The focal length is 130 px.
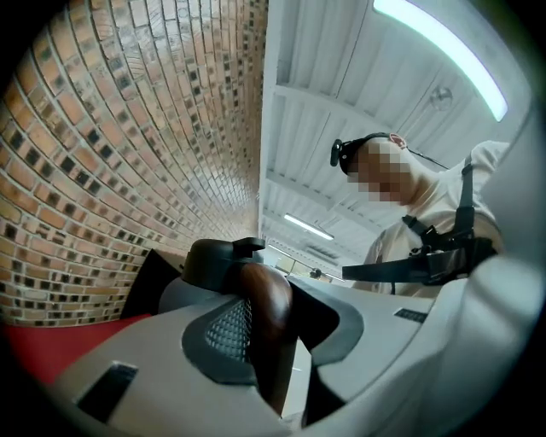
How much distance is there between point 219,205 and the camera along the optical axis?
1.28 meters

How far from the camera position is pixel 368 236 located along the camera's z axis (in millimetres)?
2746

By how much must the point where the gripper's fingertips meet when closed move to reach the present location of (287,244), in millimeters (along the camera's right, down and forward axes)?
(825, 1318, 5508)

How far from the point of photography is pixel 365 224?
90.28 inches

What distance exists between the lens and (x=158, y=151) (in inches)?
17.83

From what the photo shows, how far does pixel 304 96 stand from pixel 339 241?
386.7cm

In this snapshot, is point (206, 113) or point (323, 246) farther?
point (323, 246)

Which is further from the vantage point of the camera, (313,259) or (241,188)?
(313,259)

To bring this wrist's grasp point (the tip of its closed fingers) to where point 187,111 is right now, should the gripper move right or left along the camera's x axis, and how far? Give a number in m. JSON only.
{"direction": "left", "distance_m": 0.409}

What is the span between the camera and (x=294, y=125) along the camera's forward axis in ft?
4.96

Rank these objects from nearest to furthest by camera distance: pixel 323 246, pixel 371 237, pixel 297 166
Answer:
pixel 297 166 < pixel 371 237 < pixel 323 246

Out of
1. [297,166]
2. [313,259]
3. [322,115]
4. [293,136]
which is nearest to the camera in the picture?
[322,115]

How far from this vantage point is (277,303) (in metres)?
0.08

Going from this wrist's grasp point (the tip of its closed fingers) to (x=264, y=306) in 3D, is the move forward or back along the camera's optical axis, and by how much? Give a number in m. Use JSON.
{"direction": "back", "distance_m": 0.029}

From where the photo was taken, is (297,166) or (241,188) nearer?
(241,188)

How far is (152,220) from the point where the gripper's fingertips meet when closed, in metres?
0.82

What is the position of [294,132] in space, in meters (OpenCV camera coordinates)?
(0.370, -1.139, 1.611)

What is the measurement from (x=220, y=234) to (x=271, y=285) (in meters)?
1.69

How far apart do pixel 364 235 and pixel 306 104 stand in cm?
315.4

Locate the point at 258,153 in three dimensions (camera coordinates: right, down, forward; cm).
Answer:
(-12.0, -77.5, 154.9)

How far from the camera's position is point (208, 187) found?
3.187ft

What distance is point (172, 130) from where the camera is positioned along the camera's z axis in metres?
0.46

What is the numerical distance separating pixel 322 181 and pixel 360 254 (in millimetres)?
3309

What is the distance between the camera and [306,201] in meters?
2.82

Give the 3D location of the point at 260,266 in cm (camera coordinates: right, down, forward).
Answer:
(-0.6, 4.3, 10.0)

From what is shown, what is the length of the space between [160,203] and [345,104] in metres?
1.79

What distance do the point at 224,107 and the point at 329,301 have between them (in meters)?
1.01
